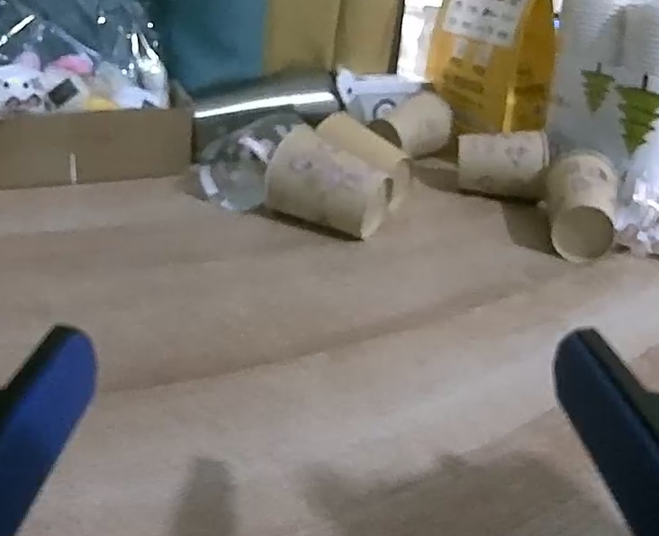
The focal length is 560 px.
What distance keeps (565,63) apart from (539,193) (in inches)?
5.09

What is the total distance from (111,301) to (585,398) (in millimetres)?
281

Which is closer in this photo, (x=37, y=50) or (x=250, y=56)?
(x=37, y=50)

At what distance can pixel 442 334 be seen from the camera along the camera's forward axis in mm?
325

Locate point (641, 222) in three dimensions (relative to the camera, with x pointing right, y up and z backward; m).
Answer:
(0.259, 0.029, -0.404)

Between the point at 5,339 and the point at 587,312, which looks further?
the point at 587,312

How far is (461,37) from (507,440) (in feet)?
1.481

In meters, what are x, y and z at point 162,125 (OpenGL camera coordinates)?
(-0.148, 0.122, -0.457)

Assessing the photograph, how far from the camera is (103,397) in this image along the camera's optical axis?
24.7cm

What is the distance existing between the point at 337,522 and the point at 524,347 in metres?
0.168

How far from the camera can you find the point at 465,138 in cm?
50.0

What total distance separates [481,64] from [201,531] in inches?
19.76

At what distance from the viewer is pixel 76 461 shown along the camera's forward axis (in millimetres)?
211

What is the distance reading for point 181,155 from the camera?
1.570ft

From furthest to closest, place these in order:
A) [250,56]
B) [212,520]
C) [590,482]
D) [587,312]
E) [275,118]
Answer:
[250,56] → [275,118] → [587,312] → [590,482] → [212,520]

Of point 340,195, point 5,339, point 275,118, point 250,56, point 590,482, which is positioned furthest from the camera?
point 250,56

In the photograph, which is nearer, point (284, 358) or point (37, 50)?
point (284, 358)

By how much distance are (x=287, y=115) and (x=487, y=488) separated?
0.368 meters

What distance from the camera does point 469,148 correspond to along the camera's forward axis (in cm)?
49.3

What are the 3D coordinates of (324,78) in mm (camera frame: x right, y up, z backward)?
(-5, 192, -539)

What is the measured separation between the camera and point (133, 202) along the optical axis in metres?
0.430

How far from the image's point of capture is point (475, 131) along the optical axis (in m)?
0.565

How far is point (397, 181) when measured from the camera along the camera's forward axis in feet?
1.513
